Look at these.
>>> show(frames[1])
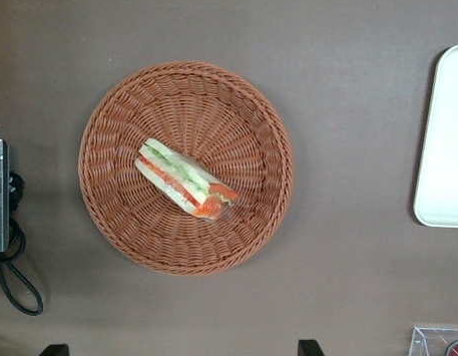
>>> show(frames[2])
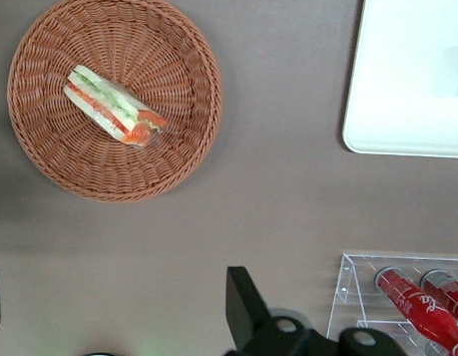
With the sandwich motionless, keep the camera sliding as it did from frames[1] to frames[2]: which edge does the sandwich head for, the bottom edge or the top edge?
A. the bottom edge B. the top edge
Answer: B
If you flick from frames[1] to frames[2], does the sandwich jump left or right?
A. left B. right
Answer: A
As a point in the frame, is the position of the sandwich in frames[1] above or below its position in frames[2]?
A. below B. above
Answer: A
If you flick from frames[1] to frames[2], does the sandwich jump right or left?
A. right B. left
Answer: B
